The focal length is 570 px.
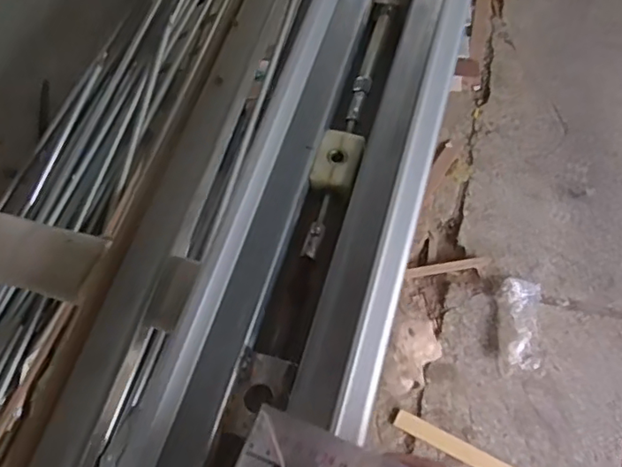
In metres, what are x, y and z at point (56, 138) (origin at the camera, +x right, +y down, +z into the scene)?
(-0.622, -0.234, 1.408)

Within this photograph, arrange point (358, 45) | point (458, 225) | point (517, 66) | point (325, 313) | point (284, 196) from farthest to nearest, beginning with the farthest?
point (517, 66)
point (458, 225)
point (358, 45)
point (284, 196)
point (325, 313)

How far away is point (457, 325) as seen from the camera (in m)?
1.495

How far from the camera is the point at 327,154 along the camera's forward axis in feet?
1.961

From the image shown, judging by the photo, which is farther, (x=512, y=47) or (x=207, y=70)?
(x=512, y=47)

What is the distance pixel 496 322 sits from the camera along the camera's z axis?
1.472 m

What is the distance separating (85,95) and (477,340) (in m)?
1.171

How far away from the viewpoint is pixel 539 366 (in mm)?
1445

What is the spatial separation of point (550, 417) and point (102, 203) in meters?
1.195

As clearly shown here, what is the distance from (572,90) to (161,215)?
1.582m

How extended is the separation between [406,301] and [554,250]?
445 millimetres

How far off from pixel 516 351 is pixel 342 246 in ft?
3.453

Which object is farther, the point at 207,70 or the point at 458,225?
the point at 458,225

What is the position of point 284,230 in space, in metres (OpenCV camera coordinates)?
(-0.026, -0.004, 0.570)

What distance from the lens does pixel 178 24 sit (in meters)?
1.518

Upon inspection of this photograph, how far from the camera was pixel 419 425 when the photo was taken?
4.512ft

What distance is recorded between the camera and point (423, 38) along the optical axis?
64.3cm

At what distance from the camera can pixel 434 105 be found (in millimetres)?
616

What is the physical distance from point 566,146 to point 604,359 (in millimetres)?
661

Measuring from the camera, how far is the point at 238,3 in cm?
80.8

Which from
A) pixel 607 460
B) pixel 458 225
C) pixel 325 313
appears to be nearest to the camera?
pixel 325 313

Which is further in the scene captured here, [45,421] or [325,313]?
[45,421]

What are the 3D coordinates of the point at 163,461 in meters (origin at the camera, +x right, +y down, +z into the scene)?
(-0.120, 0.186, 0.481)
